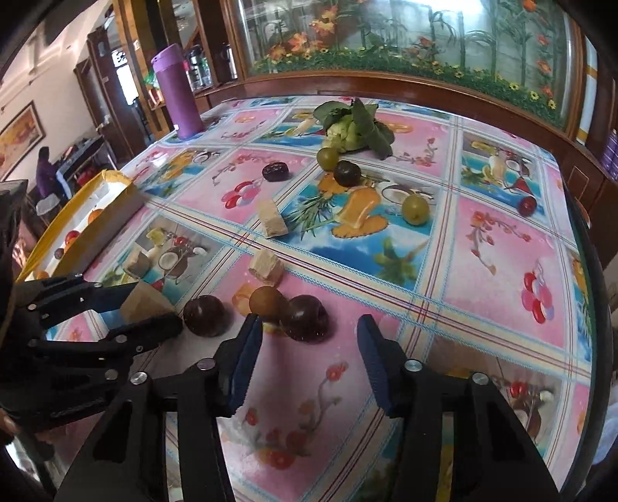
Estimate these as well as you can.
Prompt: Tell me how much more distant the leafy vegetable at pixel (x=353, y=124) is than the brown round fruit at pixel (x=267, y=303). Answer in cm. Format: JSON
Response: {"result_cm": 10.6}

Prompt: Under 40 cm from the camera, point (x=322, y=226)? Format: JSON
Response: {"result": true}

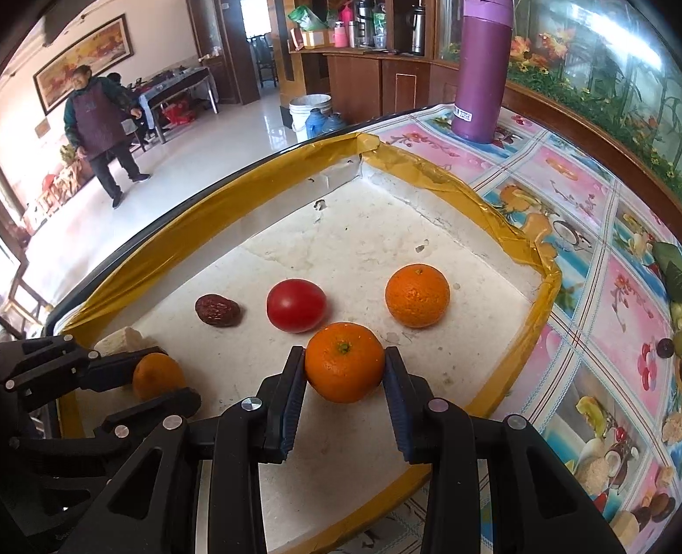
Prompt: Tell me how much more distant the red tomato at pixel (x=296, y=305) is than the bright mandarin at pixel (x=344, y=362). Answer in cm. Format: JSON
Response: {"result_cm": 3.6}

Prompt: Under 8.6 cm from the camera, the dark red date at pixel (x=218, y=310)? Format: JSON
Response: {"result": false}

